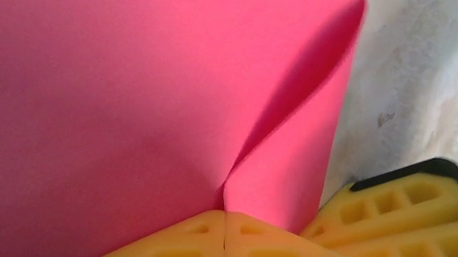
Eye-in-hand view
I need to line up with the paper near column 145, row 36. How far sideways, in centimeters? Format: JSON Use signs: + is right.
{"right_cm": -1.5}
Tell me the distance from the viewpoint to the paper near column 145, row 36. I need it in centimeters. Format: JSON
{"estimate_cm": 6.4}
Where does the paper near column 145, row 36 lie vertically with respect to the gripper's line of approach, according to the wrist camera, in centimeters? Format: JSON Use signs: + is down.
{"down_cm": -5.5}
